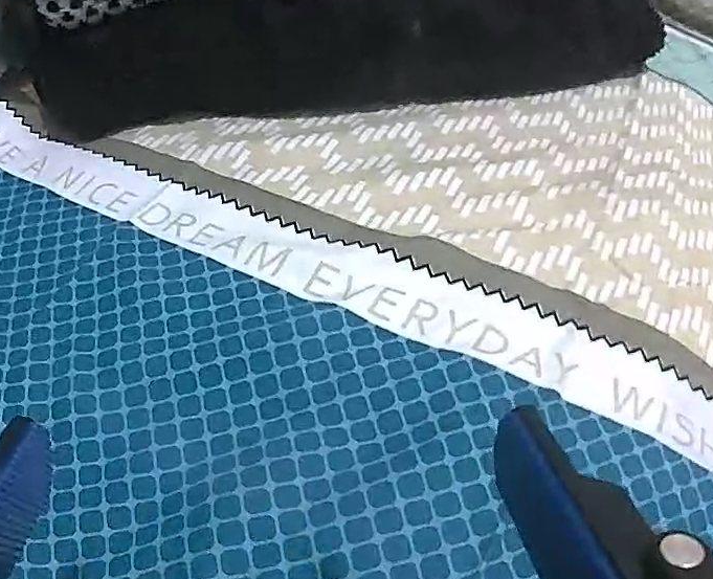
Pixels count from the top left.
<question>Could you check if the dark fleece garment near (339, 48) is closer to the camera than 80 centimeters?</question>
<answer>Yes</answer>
<question>For this image, determine the depth of the spot near (632, 210). In cm, please.</question>
<answer>33.9</answer>
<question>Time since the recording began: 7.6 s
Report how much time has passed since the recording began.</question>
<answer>7.6 seconds have passed since the recording began.</answer>
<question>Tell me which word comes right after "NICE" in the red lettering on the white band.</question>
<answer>The word is "DREAM", but the lettering is grey, not red.</answer>
<question>If I'm looking through this camera, how far away is the spot at pixel (260, 299) (cm)?</question>
<answer>29.6</answer>
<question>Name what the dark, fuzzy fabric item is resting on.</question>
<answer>The beige and white patterned fabric</answer>
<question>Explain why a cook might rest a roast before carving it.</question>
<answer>Resting lets the juices settle so that less runs out when the meat is cut.</answer>
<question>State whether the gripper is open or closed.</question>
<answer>It is open</answer>
